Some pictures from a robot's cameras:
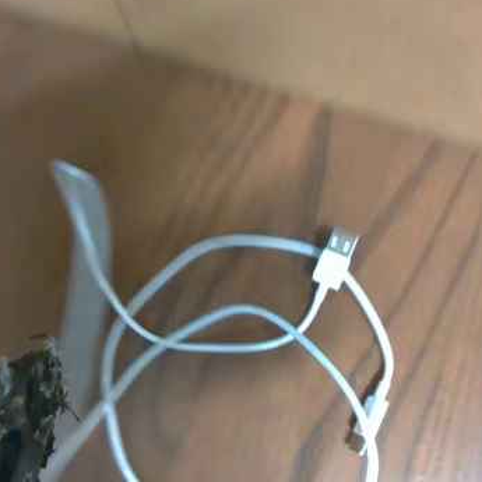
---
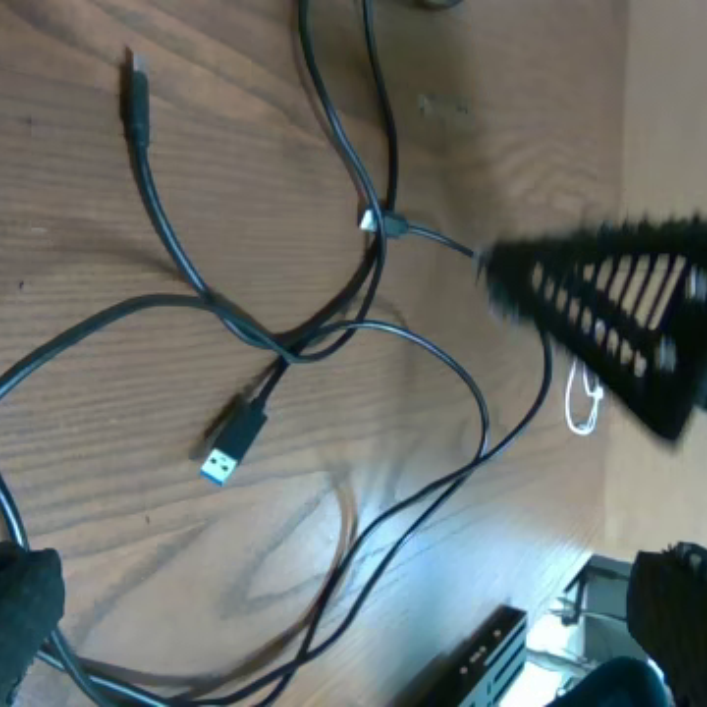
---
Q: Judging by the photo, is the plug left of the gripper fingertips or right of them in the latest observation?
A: left
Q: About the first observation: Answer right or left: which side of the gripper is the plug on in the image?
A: right
